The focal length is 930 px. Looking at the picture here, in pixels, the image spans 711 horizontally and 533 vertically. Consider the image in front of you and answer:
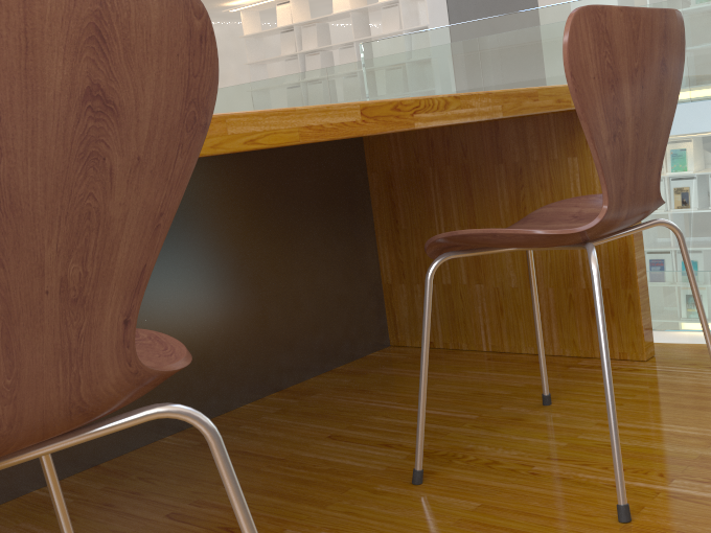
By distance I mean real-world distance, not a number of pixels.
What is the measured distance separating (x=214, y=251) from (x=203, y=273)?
0.06 m

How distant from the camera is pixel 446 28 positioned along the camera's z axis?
7.41 ft

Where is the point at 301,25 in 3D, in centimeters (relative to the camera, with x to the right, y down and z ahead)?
(-63, -283, 1083)

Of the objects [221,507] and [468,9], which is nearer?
[221,507]

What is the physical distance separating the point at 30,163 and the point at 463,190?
1.65 metres

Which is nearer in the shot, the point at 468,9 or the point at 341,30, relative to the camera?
the point at 468,9

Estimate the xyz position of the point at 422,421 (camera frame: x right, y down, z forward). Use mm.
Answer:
(108, 246, 1479)

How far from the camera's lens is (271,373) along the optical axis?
2.16 meters

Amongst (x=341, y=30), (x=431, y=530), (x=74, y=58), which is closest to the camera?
(x=74, y=58)

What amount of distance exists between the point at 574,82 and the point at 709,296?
98 cm

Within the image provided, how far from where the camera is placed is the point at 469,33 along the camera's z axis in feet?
7.29

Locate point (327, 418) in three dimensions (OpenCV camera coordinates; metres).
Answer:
(-0.05, 0.31, 1.91)

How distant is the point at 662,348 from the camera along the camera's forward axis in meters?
2.06

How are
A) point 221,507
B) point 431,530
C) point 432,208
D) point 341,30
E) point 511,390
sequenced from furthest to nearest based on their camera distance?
point 341,30, point 432,208, point 511,390, point 221,507, point 431,530

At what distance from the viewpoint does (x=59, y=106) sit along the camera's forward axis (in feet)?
2.10

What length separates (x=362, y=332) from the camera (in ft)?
7.82

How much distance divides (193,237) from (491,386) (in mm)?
706

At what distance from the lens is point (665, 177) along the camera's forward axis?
6.55 feet

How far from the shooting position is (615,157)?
129 centimetres

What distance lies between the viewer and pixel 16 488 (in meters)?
1.71

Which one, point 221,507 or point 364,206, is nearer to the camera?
point 221,507

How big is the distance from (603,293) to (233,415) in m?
0.85

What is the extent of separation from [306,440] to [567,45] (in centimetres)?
94
